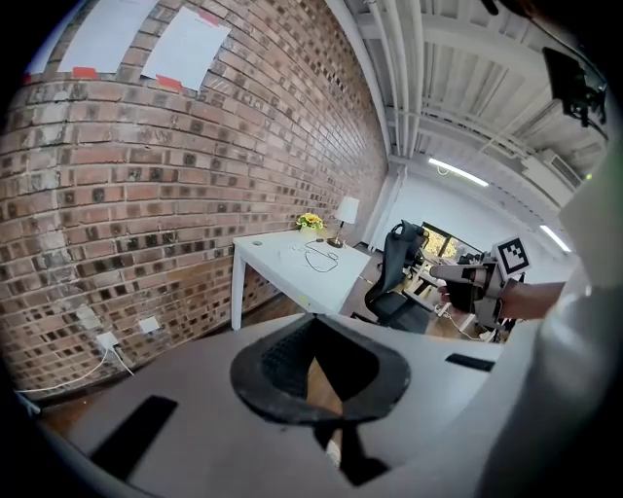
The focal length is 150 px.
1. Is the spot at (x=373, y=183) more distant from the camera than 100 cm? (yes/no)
Yes.
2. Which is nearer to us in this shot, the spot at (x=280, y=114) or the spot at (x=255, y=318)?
The spot at (x=280, y=114).
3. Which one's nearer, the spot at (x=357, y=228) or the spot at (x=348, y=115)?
The spot at (x=348, y=115).
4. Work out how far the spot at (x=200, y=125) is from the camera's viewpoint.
35.4 cm.
